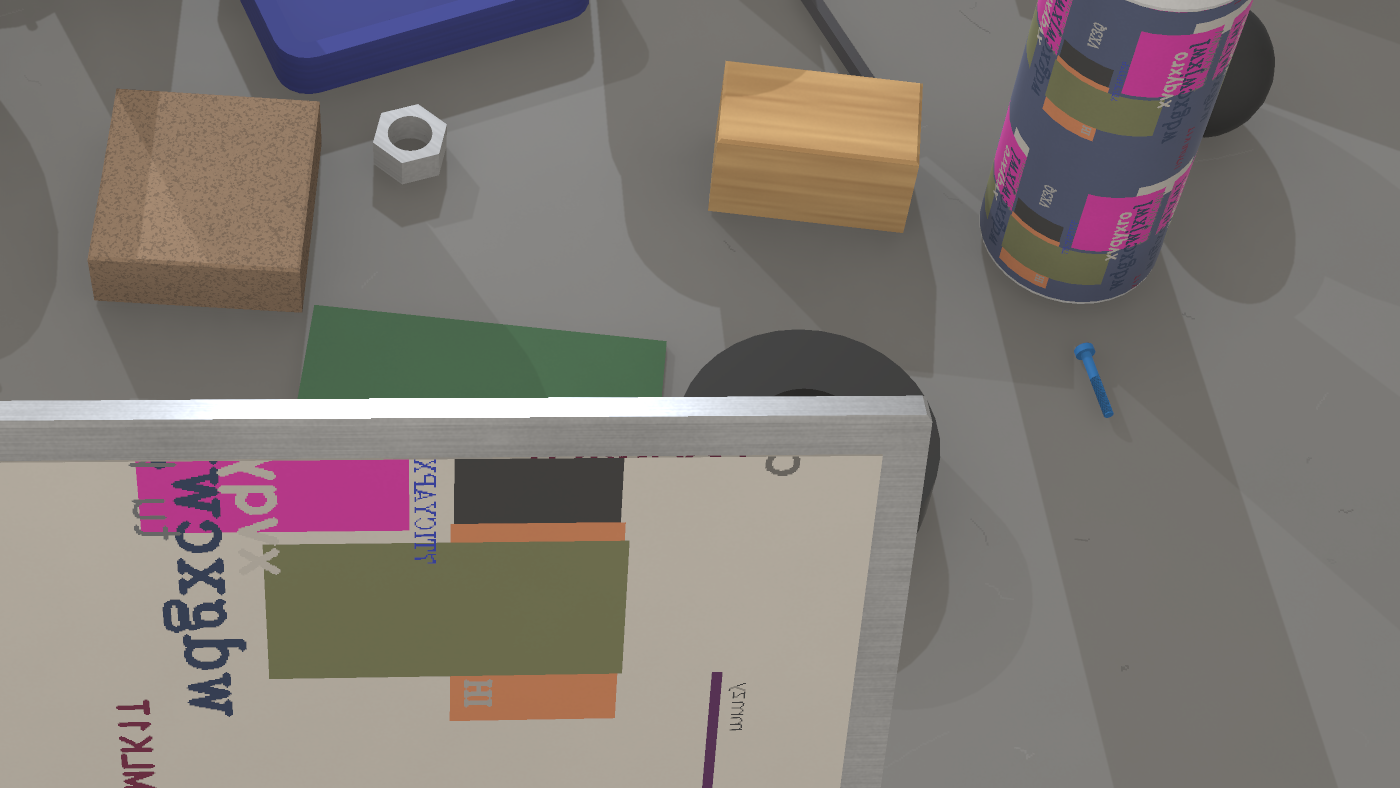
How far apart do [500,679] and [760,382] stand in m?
0.197

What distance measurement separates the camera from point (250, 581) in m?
0.548

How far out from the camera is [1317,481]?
769 mm

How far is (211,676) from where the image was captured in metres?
0.563

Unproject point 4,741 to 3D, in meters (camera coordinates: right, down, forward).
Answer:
(-0.143, 0.071, 0.569)

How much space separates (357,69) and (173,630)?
0.297 meters

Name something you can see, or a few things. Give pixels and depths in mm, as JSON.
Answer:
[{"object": "box", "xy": [206, 201], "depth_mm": 765}, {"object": "bolt", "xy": [1094, 376], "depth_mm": 777}]

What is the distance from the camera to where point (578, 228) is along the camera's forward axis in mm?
796

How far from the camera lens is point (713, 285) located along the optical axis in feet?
2.588

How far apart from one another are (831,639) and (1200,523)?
0.217m

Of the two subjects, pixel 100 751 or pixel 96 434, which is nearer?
pixel 96 434

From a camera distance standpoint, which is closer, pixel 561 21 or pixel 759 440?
pixel 759 440

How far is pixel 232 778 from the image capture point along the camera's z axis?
58.1 cm

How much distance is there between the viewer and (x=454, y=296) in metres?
0.779

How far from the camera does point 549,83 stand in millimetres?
825

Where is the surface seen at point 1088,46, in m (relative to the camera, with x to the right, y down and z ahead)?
(0.099, -0.089, 0.707)

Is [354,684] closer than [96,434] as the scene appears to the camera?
No

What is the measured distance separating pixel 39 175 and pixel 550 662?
297mm
